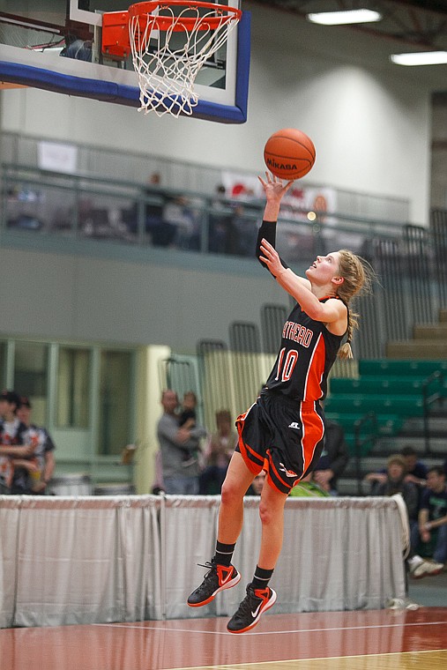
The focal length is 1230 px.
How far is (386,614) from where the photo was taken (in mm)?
10672

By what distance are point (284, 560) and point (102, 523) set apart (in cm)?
183

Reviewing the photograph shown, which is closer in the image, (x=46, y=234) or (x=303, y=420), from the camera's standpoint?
(x=303, y=420)

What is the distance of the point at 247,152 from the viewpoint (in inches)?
960

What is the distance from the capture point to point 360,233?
21500 mm

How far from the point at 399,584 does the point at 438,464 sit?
431cm

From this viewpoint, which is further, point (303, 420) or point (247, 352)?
point (247, 352)

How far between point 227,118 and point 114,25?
1.00 meters

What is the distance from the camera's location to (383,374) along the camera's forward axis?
17.9m

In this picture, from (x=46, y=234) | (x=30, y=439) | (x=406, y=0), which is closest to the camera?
(x=30, y=439)

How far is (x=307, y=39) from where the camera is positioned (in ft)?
79.5

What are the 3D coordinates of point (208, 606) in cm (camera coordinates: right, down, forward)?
(-12, 225, 1016)

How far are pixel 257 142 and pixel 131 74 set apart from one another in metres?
16.3

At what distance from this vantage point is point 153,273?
19.0m

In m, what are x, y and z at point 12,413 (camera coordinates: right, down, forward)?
(-2.22, 0.82, 12.97)

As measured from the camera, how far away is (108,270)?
733 inches

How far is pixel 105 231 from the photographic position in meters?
18.4

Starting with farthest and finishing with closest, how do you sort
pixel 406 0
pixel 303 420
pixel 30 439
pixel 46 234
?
pixel 406 0
pixel 46 234
pixel 30 439
pixel 303 420

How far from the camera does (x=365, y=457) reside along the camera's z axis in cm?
1611

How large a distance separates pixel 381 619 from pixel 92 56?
17.0 feet

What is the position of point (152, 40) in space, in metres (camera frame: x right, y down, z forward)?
(-0.48, -1.99, 8.35)

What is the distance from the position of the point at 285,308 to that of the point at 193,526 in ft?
32.3

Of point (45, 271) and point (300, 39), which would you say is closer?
point (45, 271)
